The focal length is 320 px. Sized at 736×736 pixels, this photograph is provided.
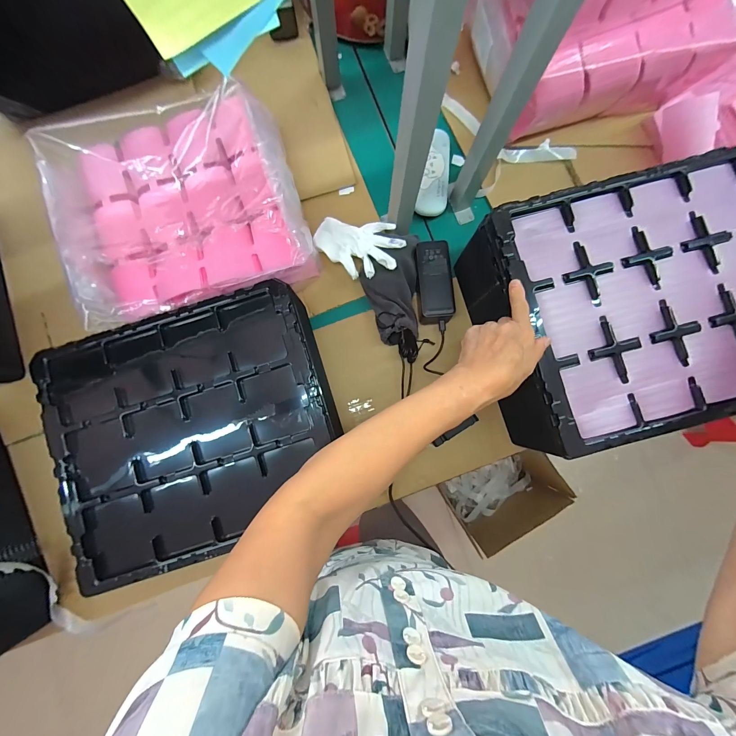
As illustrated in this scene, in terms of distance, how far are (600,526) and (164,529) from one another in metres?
1.405

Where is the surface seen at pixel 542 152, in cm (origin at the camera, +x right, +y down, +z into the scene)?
(31.4, -38.7, 57.7)

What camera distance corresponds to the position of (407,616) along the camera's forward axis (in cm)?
23.8

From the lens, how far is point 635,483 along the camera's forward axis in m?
1.250

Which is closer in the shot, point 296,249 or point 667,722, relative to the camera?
point 667,722

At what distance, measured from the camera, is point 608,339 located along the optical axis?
0.412 metres

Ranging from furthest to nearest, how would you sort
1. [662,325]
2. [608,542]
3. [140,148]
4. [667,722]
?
1. [608,542]
2. [140,148]
3. [662,325]
4. [667,722]

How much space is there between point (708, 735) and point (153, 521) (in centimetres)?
55.0

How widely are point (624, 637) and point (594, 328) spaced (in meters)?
1.297

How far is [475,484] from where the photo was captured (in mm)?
954

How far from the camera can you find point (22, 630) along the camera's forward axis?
0.461m

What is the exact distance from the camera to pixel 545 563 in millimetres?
1232

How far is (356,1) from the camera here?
0.563 m

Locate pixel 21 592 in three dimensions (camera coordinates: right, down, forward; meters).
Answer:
(-0.497, 0.322, 0.460)

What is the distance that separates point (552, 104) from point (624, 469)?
4.456ft

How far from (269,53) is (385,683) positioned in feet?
2.866

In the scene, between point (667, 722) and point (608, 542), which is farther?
point (608, 542)

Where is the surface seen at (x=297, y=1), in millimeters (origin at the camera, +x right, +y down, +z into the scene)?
(-124, -641, 561)

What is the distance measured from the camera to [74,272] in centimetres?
45.3

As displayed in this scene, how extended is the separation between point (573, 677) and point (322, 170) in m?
0.696

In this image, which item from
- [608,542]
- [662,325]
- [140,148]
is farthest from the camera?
[608,542]

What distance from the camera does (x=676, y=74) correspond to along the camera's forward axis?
488 mm

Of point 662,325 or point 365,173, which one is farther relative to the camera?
point 365,173
